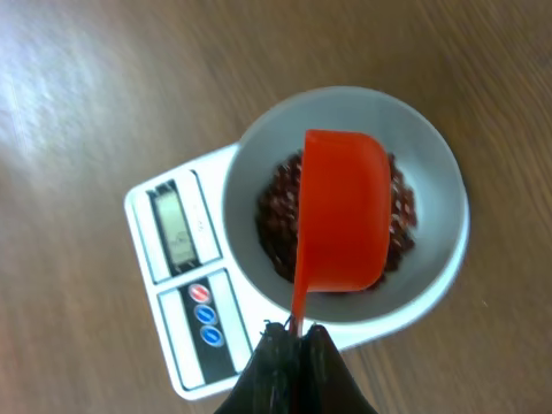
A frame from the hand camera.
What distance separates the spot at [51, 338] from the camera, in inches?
11.4 in

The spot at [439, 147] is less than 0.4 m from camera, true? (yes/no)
Yes

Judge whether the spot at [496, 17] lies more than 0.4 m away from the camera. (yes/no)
No

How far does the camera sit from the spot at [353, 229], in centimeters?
10.0 cm

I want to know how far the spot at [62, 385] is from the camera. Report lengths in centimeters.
28.2 cm

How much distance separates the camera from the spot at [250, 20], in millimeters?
309 mm

